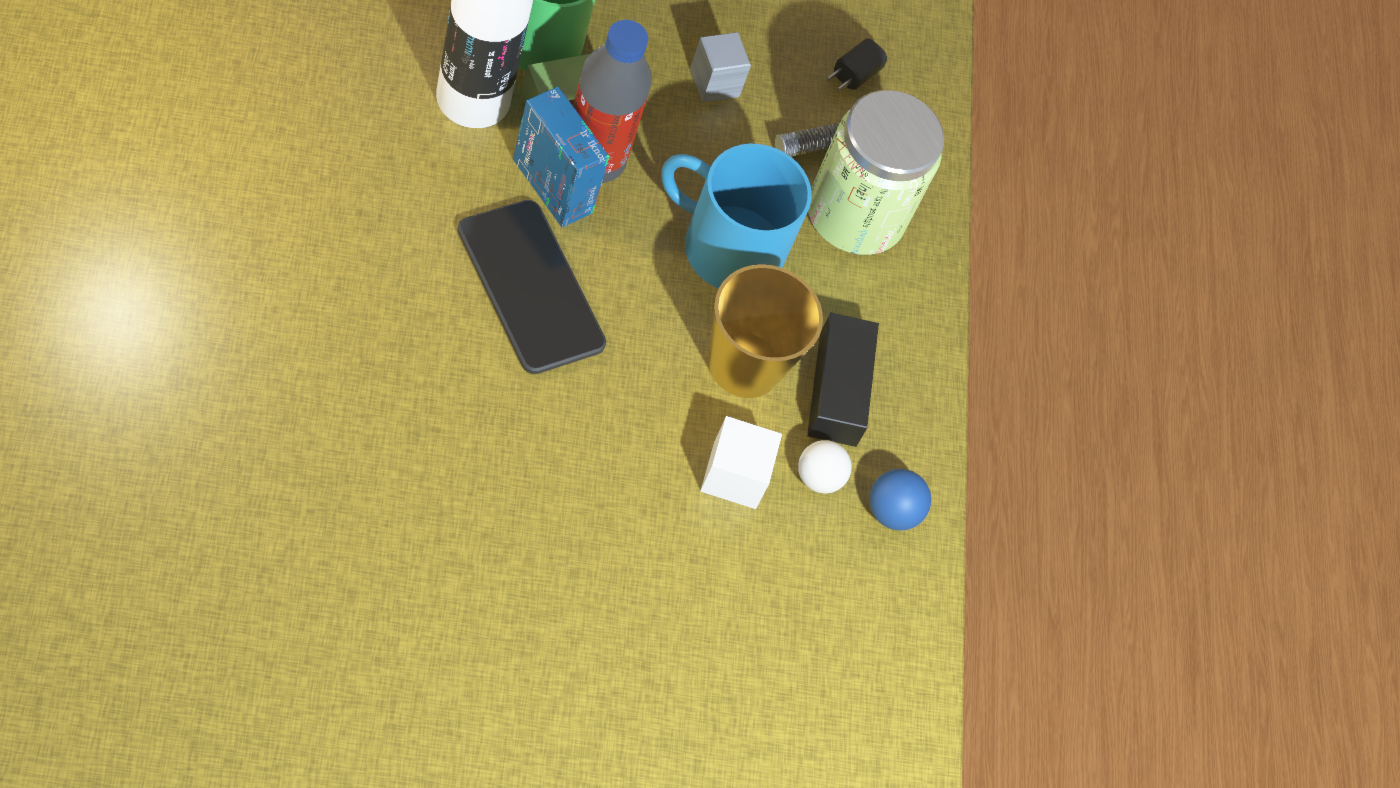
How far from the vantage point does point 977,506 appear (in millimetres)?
2593

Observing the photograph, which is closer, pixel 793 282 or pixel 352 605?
pixel 352 605

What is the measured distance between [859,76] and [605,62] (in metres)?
0.276

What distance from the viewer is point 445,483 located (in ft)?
5.362

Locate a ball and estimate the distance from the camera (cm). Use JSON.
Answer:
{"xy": [824, 466], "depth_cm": 166.1}

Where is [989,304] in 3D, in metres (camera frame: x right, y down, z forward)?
(0.352, -0.109, 2.728)

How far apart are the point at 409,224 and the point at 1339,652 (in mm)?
1368

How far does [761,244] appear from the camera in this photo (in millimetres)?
1698

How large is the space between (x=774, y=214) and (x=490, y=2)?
11.37 inches

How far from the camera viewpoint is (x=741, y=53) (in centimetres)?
181.4

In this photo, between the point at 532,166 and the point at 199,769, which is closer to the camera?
the point at 199,769

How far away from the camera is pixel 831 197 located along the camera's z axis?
1.755m

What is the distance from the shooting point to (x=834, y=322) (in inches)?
67.96

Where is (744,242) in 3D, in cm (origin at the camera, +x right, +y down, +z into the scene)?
(3.4, -11.5, 169.7)

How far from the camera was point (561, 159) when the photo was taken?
1.701m

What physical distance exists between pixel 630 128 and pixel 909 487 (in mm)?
351

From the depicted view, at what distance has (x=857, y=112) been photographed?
1.714 meters
